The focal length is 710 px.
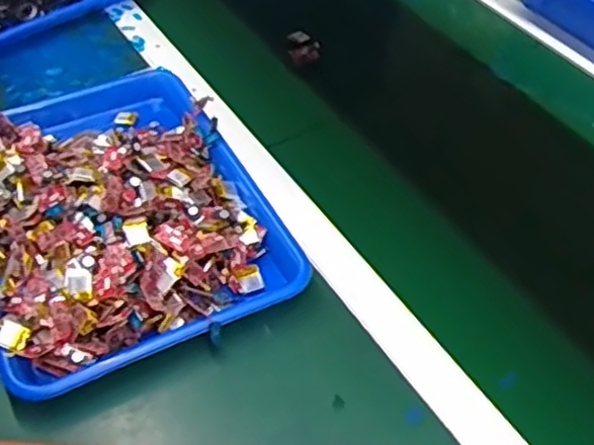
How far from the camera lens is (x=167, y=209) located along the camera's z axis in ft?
1.89

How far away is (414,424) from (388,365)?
0.05 m

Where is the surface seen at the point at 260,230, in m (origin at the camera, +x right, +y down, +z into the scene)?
(-0.031, 0.007, 0.612)

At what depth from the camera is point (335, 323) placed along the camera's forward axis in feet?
1.84

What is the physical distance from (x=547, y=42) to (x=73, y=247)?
62.9cm

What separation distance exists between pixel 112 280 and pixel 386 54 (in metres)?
1.64

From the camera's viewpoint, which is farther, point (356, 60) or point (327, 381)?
point (356, 60)

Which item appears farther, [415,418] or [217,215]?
[217,215]

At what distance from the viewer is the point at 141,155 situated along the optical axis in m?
0.61

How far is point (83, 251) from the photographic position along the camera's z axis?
0.55m

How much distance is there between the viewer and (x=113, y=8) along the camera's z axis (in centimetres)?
85.9

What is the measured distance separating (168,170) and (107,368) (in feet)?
0.62

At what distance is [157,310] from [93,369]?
0.218ft

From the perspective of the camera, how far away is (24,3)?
83.2cm

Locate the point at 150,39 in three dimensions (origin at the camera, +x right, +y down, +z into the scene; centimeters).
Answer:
(-17.2, -21.4, 83.1)

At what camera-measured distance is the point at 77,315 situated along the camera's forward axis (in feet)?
1.73

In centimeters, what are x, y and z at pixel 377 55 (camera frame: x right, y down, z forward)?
(23.3, -48.1, 204.3)

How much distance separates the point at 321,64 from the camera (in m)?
2.00

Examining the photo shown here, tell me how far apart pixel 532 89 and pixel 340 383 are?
560 mm

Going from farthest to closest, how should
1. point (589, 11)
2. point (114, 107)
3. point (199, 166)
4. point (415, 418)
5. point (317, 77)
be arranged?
point (317, 77) → point (589, 11) → point (114, 107) → point (199, 166) → point (415, 418)

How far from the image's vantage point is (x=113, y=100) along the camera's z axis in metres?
0.73

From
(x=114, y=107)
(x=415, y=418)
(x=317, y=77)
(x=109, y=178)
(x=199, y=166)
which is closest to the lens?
(x=415, y=418)
